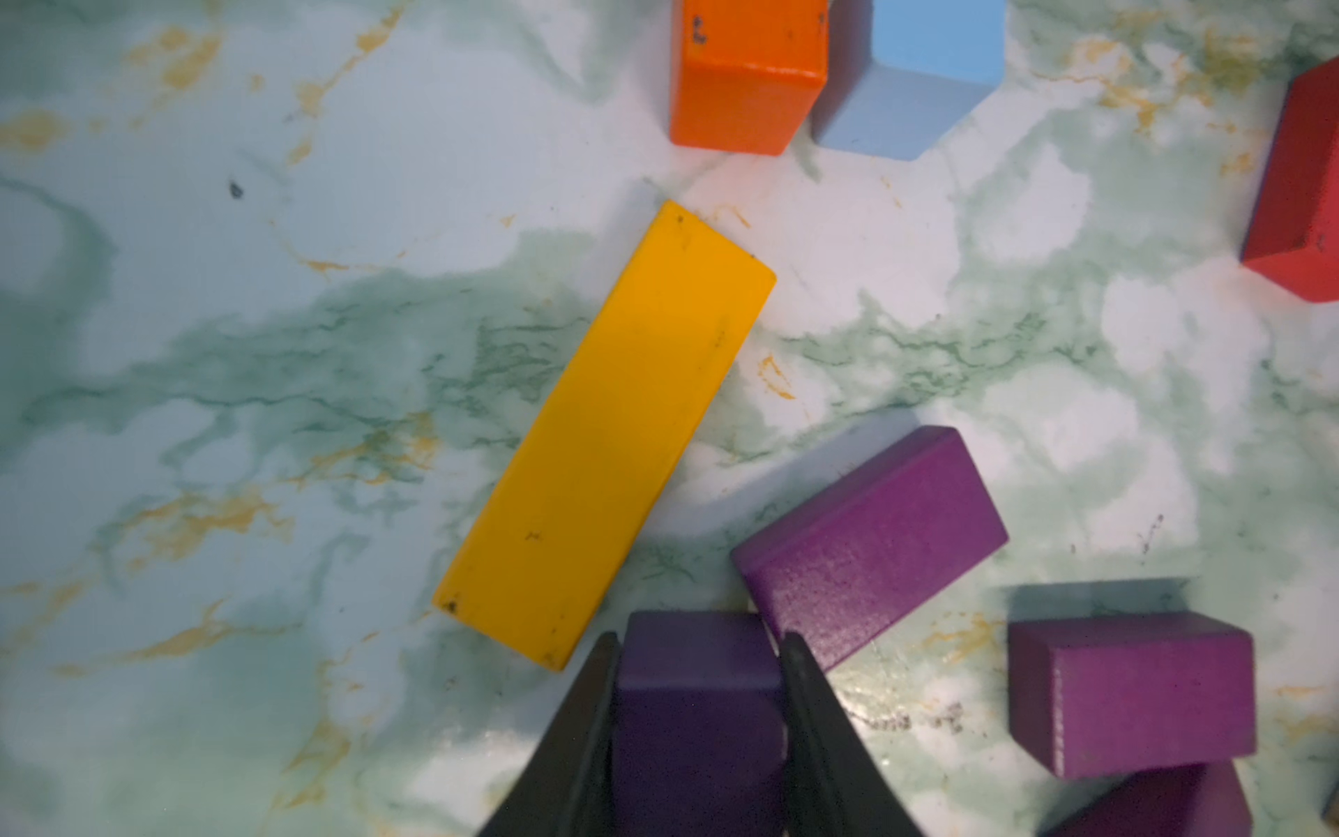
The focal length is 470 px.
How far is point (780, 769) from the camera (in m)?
0.074
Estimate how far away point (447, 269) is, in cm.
10.8
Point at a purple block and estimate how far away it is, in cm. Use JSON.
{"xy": [904, 524], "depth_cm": 10.7}
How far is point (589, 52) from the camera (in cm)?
11.4
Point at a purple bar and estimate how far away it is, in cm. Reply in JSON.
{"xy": [699, 710], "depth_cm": 7.4}
